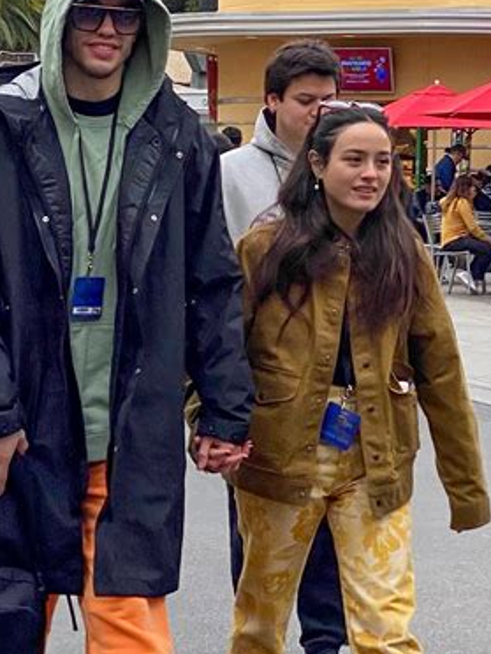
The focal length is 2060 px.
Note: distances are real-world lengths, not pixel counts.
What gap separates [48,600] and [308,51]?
189cm

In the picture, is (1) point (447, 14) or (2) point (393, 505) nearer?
(2) point (393, 505)

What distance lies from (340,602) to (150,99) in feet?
7.21

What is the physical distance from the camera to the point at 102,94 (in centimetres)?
456

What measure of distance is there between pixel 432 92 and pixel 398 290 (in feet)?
73.9

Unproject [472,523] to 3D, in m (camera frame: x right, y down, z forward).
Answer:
(0.56, 0.49, 5.12)

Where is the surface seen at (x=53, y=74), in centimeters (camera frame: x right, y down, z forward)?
(-41, -54, 445)

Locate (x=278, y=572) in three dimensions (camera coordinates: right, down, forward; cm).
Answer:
(8, 61, 508)

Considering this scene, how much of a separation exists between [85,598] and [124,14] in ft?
4.19

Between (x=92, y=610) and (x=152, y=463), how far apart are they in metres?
0.35

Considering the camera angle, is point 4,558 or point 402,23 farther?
point 402,23

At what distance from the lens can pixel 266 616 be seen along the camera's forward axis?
5100mm

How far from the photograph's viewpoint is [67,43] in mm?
4514

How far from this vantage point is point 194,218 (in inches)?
182

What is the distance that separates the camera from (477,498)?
5101 mm

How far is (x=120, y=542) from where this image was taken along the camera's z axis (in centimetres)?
441

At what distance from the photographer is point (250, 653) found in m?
5.12

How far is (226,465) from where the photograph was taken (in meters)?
4.66

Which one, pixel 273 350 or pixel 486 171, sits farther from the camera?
pixel 486 171

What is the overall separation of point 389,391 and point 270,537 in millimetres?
470

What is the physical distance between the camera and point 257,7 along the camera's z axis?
3272cm
